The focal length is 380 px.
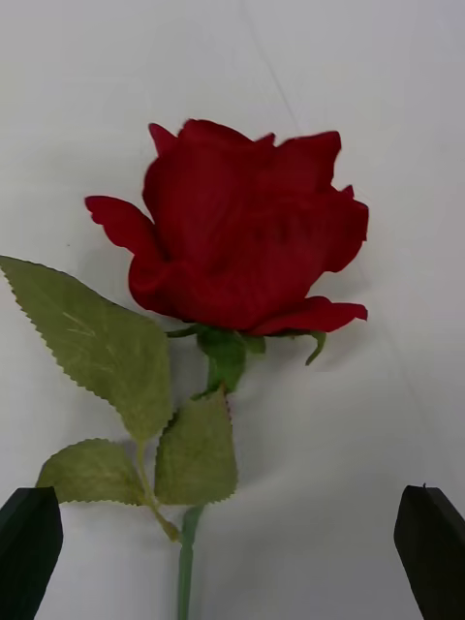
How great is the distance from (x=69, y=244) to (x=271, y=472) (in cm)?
12.8

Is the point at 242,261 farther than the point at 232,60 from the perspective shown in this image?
No

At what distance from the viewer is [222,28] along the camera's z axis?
0.165m

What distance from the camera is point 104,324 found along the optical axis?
12.0 cm

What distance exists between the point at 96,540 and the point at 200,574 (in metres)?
0.045

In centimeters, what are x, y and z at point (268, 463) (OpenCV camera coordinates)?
(1.6, 6.6, 16.2)

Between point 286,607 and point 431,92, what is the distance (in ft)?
0.793

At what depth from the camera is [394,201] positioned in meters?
0.173

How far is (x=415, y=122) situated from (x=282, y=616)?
22.9 cm

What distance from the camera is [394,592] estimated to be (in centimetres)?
16.8

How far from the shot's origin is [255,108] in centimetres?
16.6

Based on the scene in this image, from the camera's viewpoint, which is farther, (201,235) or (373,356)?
(373,356)

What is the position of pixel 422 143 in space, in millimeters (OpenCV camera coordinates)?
(90, -78, 175)

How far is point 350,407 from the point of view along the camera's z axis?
0.167 m

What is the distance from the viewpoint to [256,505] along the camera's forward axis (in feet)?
0.529

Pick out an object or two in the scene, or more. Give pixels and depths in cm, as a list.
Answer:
- bloom (243, 233): 10.6 cm

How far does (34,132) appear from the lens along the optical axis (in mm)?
154
